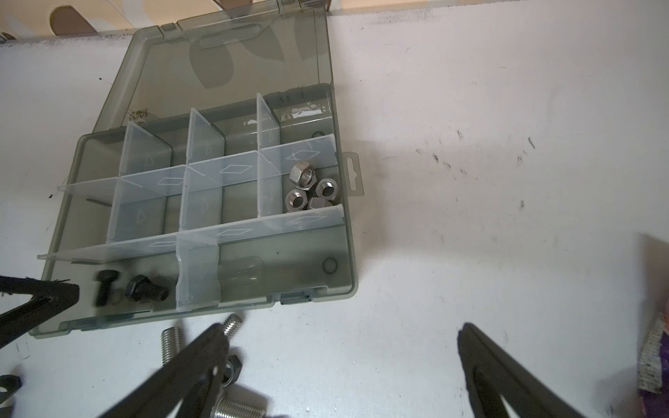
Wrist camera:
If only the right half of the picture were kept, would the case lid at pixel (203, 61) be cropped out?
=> yes
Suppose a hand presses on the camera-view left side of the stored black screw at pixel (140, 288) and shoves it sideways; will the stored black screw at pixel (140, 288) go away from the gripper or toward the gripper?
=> toward the gripper
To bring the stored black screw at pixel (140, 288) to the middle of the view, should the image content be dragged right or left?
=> right
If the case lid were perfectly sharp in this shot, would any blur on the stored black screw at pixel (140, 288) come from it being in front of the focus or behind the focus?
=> in front of the focus
